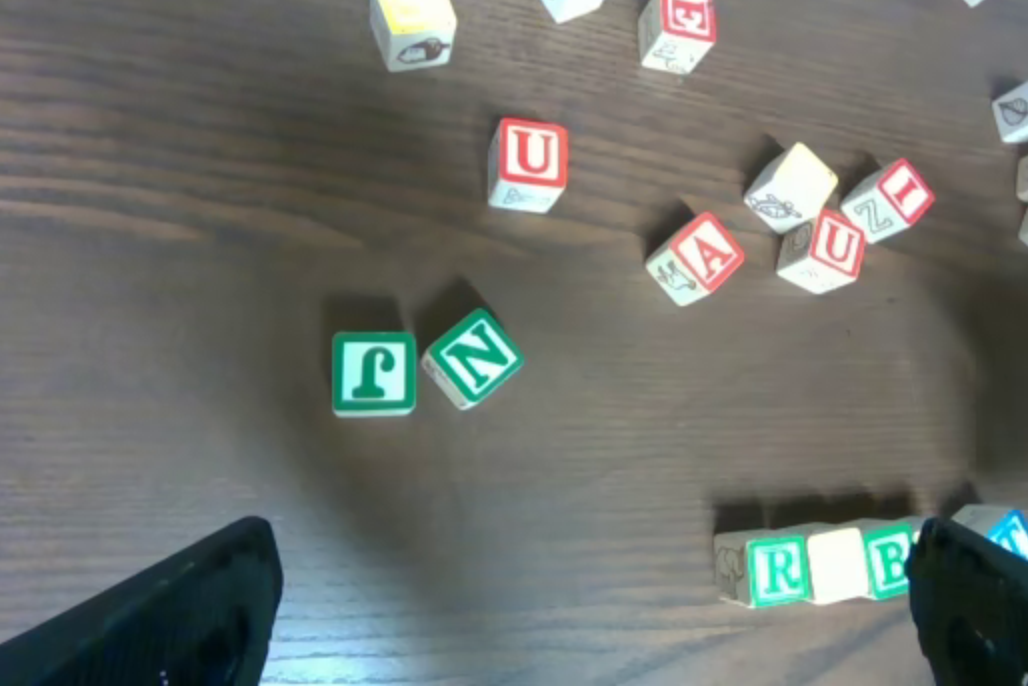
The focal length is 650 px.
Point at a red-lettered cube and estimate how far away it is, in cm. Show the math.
Location: (529, 155)
Opposite edges: (528, 121), (528, 211)
Size in pixels = 211 - 121 = 90 px
Physical size ≈ 4.0 cm
Depth = focal length × physical size / size in pixels = 650 × 4.0 / 90 = 28.9 cm
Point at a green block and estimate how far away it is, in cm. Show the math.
Location: (373, 357)
Opposite edges: (333, 375), (415, 375)
Size in pixels = 415 - 333 = 82 px
Physical size ≈ 3.0 cm
Depth = focal length × physical size / size in pixels = 650 × 3.0 / 82 = 23.8 cm
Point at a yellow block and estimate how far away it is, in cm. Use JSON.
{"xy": [405, 7], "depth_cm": 28.1}
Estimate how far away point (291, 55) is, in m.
0.29
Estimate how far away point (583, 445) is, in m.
0.30
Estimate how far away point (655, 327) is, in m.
0.32
